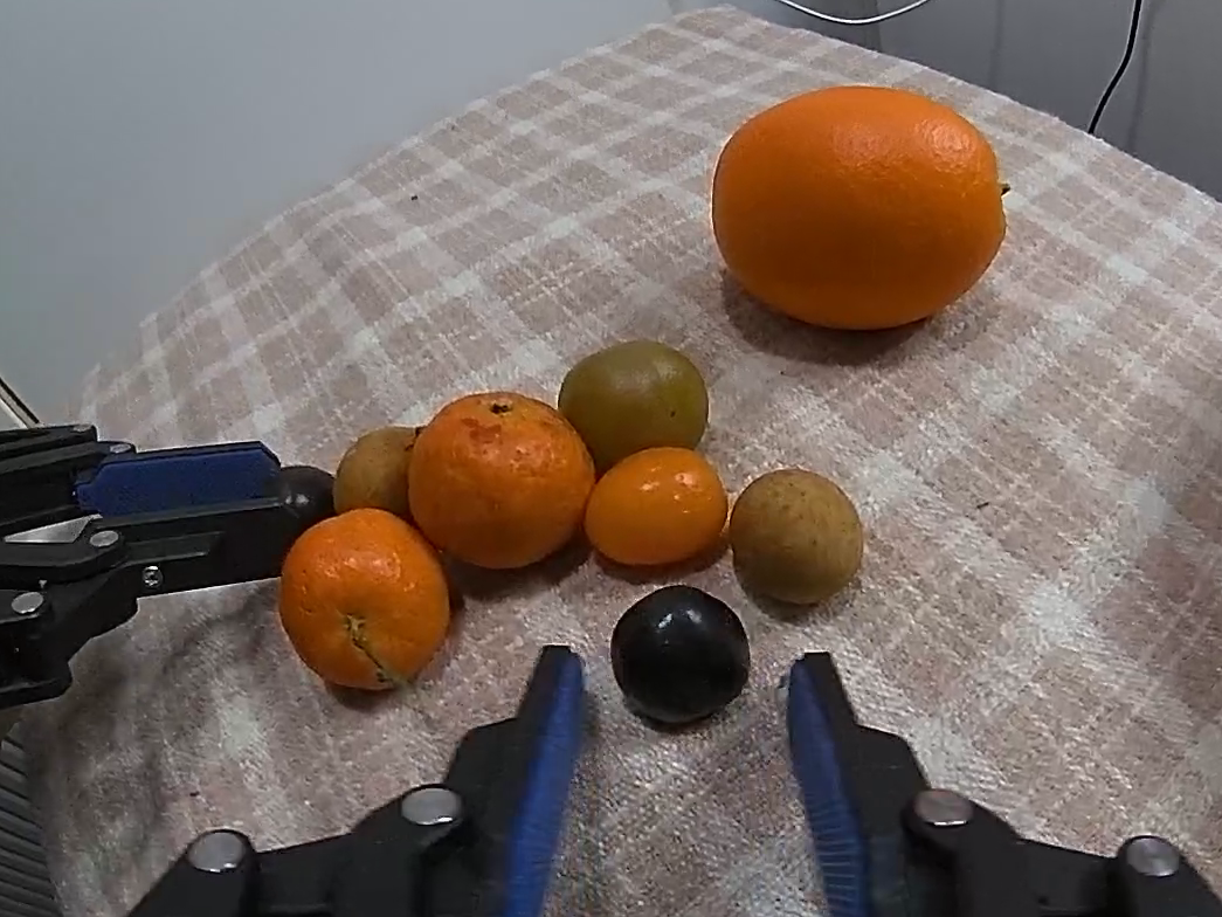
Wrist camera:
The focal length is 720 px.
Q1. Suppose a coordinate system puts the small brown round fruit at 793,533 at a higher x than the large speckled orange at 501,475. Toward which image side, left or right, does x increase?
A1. right

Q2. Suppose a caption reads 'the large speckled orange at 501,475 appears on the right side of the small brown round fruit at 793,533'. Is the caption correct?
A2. no

